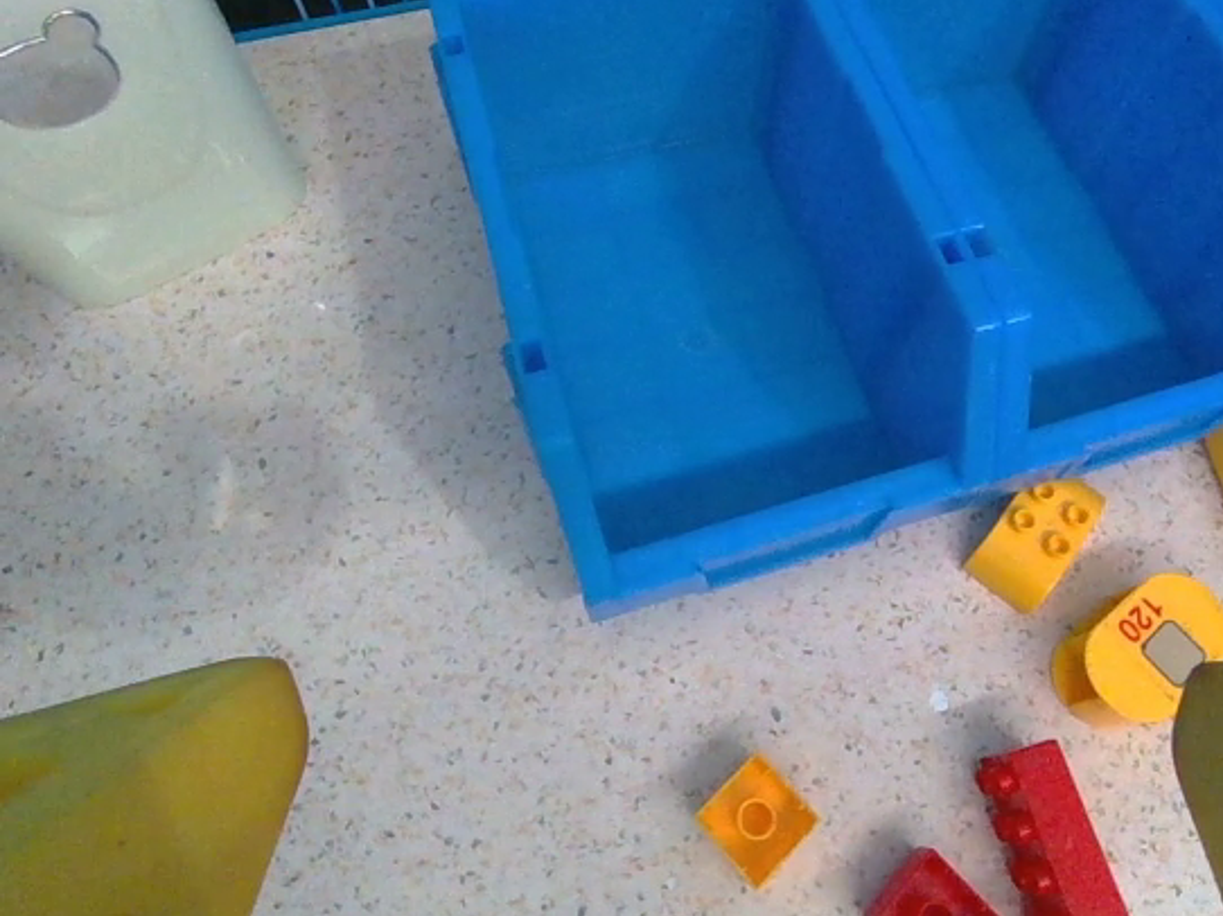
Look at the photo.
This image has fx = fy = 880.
If objects are stored in an array ordered by image column, with index 0 at the left, which gets the last index: the orange square lego at (754, 817) or the beige bottle at (147, 161)? Return JSON.
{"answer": "the orange square lego"}
A tool is carried from the beige bottle at (147, 161) straight over to the orange square lego at (754, 817). Does it head left or right in the picture? Return JSON.
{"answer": "right"}
